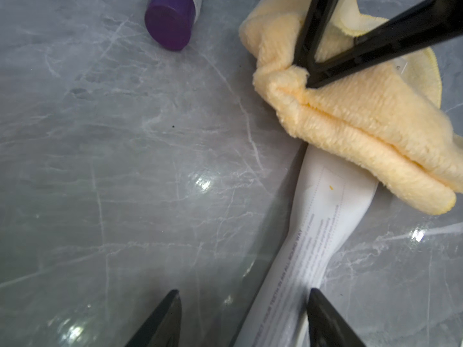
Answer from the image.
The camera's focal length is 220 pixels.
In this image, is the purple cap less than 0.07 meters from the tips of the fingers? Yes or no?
No.
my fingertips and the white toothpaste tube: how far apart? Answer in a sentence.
The Euclidean distance from the gripper fingertips to the white toothpaste tube is 0.077 meters.
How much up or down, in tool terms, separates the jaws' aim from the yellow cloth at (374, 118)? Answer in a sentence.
Relative to where the jaws point in the wrist view, the yellow cloth is 0.066 meters up.
